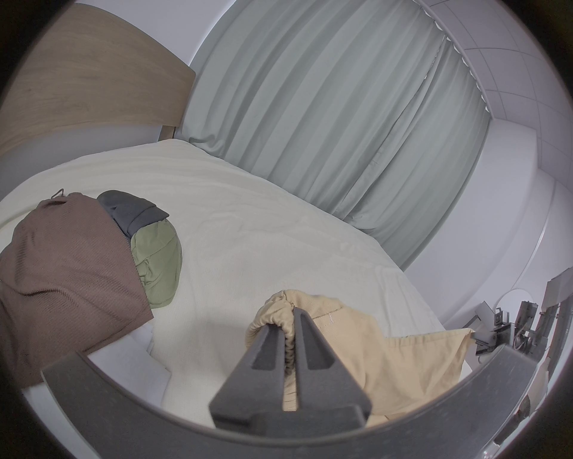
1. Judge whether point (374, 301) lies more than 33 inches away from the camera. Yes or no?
No
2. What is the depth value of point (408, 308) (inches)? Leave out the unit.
21.3
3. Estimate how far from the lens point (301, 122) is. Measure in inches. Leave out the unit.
36.8
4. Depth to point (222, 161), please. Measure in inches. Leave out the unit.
36.5
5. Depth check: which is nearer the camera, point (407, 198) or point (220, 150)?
point (220, 150)
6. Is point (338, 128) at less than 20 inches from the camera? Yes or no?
No
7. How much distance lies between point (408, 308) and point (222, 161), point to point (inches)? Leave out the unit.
52.3
